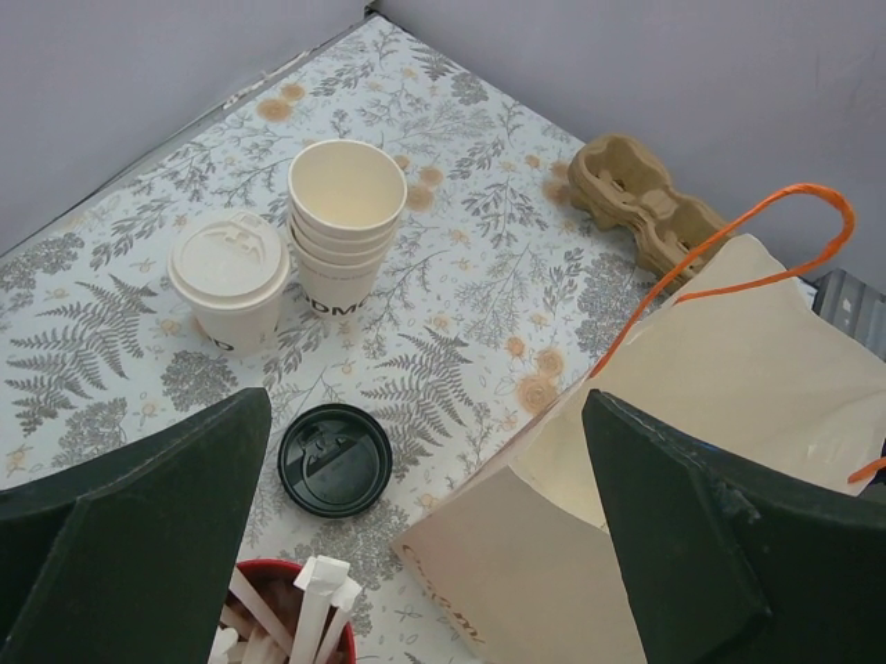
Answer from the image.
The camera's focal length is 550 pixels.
[request] Can I get the width of the black lid located at column 337, row 457 (cm)?
[reply] 9.0
[request] How far would I have to move to get from the black lid located at column 337, row 457 to the paper bag located at column 742, row 370 in a straight line (cm)?
[reply] 30.4
[request] Which is nearest the camera out of the paper bag located at column 742, row 370 and the black lid located at column 337, row 457?
[reply] paper bag
